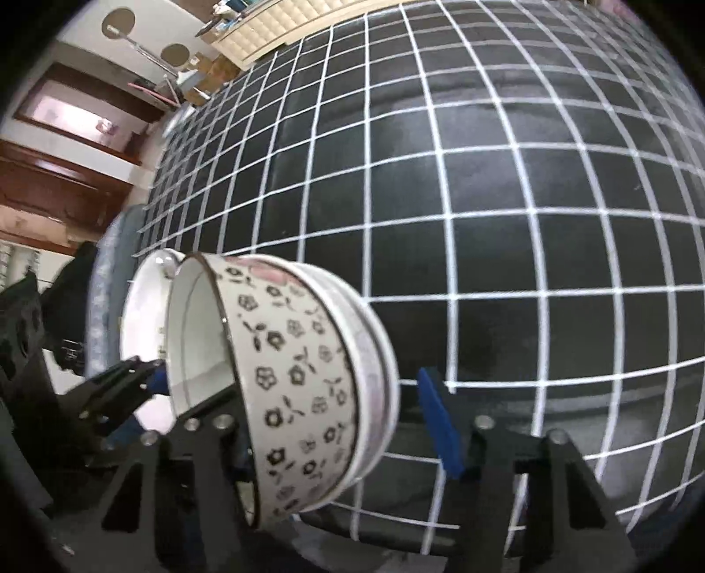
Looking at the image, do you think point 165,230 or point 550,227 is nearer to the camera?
point 550,227

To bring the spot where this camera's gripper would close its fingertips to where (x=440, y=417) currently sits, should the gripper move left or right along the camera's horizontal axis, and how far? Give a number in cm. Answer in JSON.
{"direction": "right", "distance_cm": 2.9}

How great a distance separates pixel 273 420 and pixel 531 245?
0.472ft

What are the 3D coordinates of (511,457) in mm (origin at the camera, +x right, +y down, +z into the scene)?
(43, 43, 55)

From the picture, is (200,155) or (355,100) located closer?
(355,100)

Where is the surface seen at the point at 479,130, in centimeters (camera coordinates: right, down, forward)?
(8.4, -11.2, 13.8)

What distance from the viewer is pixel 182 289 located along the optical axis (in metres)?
0.11

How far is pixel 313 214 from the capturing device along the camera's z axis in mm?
187

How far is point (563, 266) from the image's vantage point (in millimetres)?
111

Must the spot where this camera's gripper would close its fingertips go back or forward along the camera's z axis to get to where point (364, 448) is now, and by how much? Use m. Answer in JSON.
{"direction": "back", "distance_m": 0.051}

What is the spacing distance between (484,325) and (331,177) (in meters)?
0.15

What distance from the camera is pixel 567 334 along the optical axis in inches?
4.21

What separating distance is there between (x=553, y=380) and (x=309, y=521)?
195 millimetres

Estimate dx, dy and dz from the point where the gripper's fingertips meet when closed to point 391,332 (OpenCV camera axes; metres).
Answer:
(0.021, -0.018, 0.022)

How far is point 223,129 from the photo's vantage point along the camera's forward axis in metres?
0.28

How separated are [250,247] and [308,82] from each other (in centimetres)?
19.8

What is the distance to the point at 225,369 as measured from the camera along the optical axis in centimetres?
13.8

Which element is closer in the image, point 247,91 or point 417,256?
point 417,256

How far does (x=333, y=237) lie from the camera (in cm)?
17.7

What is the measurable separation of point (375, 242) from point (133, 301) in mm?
284

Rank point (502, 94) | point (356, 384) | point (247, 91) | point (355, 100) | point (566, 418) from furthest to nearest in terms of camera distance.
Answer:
point (247, 91), point (355, 100), point (502, 94), point (566, 418), point (356, 384)

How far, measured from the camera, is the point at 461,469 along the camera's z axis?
60 mm

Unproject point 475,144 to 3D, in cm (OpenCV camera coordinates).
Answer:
(7.9, -9.9, 13.9)

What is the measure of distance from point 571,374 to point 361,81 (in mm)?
277

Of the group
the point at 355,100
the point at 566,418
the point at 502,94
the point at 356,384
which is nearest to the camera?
the point at 356,384

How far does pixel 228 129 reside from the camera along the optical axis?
0.28 metres

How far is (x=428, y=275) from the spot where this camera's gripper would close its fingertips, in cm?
6.7
